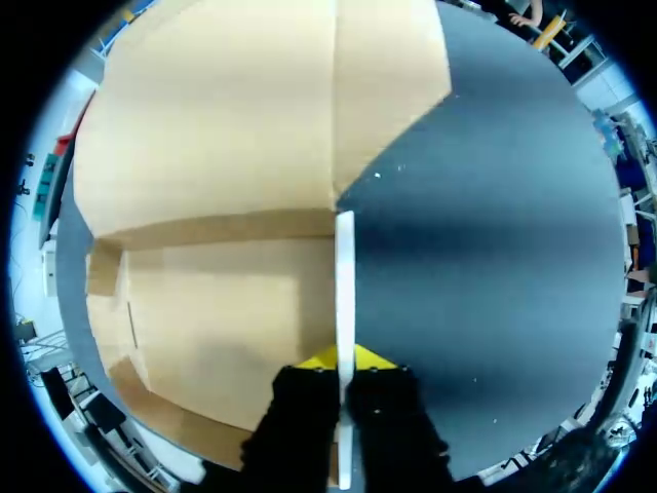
Looking through the camera, point (392, 258) is about 10.5 centimetres away.
From where the picture was taken, point (486, 372) is about 11.3 centimetres away.
The distance from the camera to point (325, 121) is 11.3 centimetres.
The camera is separated from point (188, 344) by 11.6 centimetres.
The range from the camera to point (479, 420) is 11.3 centimetres.
Looking through the camera, point (323, 188) is about 11.3 centimetres away.
